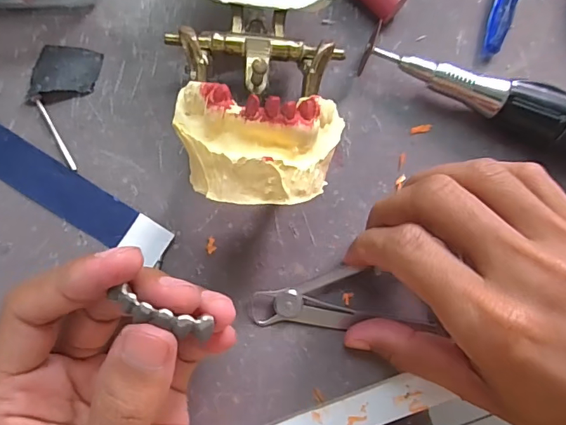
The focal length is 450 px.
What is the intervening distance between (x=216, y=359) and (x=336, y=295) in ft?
0.211

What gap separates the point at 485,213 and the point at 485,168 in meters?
0.022

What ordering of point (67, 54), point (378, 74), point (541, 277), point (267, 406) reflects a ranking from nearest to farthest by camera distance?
point (541, 277) → point (267, 406) → point (67, 54) → point (378, 74)

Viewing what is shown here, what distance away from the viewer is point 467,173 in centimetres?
18.0

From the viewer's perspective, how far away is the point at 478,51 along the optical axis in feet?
0.831

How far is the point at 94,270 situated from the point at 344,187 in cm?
13.5

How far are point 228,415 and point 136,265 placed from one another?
0.104 meters

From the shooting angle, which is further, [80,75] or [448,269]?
[80,75]

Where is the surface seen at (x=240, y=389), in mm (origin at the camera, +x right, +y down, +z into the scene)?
(-19, 82, 201)

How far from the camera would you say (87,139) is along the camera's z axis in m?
0.216

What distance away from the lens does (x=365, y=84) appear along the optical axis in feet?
0.788

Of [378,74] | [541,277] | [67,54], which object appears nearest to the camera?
[541,277]

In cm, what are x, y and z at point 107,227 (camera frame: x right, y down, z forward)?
(-8.1, 0.8, 20.8)

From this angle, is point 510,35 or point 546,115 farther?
point 510,35

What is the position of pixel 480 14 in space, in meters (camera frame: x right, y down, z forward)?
(0.105, -0.103, 0.257)

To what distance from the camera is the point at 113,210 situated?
20.9 centimetres

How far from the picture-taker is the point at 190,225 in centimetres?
21.4

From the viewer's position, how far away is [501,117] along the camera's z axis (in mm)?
231

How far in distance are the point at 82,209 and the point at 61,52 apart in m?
0.075

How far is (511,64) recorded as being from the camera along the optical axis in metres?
0.254

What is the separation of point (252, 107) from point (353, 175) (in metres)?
0.097

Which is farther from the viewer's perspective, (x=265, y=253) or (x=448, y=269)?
(x=265, y=253)

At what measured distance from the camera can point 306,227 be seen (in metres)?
0.221
